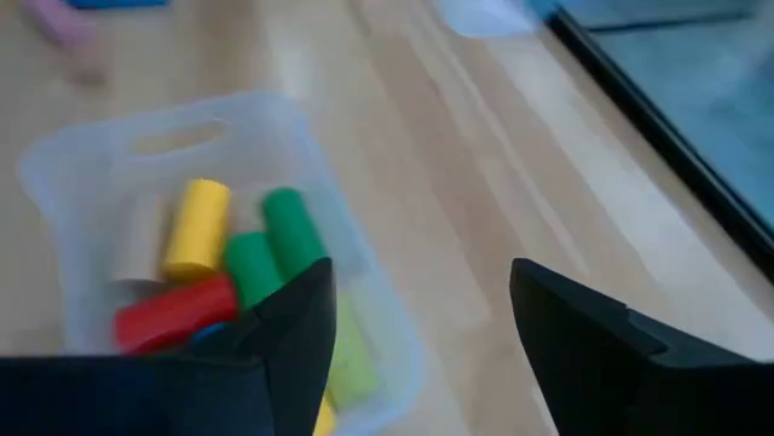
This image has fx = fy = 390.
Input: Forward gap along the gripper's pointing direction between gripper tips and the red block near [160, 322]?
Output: 7.9cm ahead.
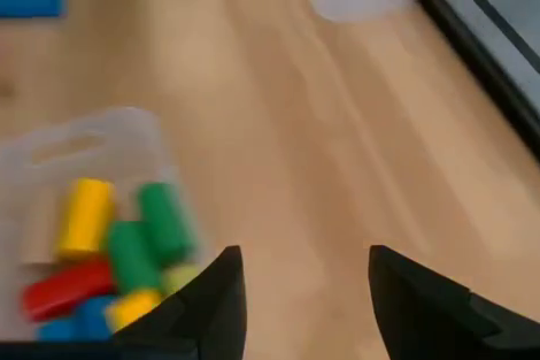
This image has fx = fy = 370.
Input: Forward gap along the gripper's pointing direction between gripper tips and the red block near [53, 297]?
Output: 12.4cm ahead.
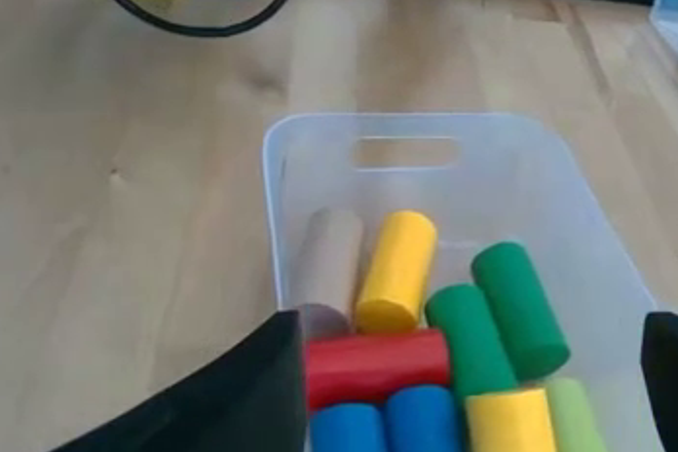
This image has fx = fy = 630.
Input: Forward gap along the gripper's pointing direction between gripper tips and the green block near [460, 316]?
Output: 15.4cm ahead.
